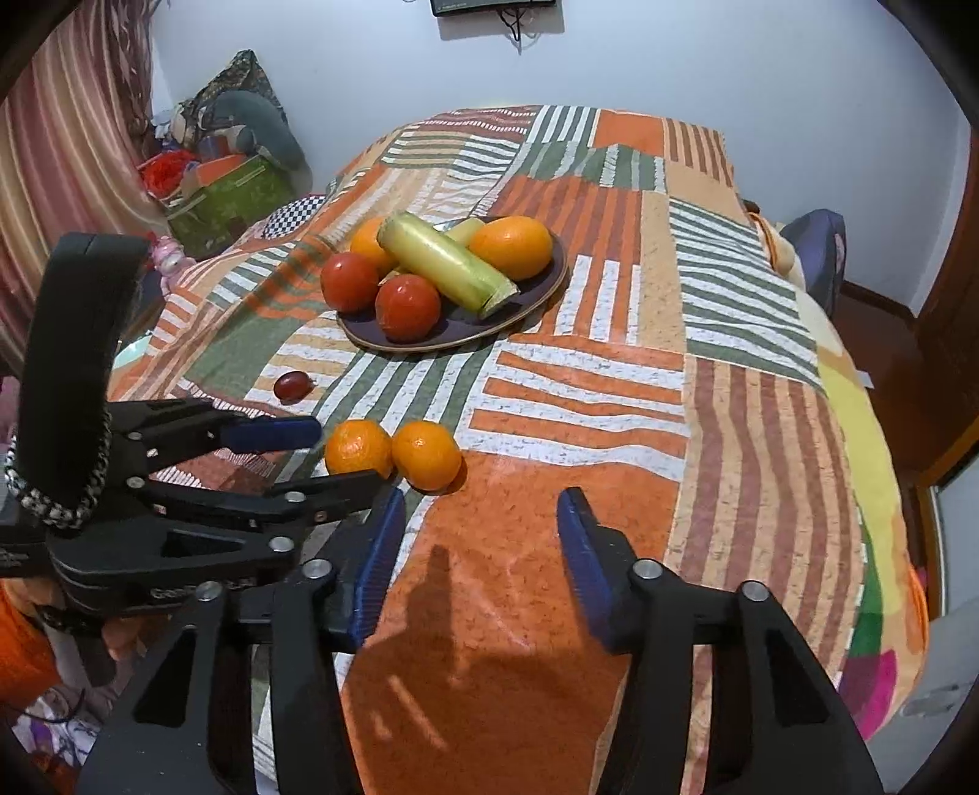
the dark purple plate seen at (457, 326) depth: 27 cm
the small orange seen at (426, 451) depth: 17 cm
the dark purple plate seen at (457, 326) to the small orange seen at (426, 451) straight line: 12 cm
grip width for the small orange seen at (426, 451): 3 cm
